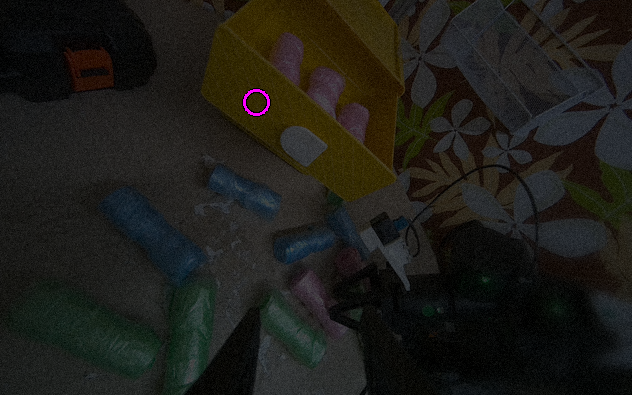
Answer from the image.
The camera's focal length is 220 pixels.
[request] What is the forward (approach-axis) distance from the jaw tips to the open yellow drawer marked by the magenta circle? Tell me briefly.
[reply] That'd be 13.4 cm.
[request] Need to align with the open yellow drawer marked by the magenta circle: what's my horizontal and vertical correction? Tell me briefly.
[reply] That's 4.7 cm to the left and 6.8 cm up.
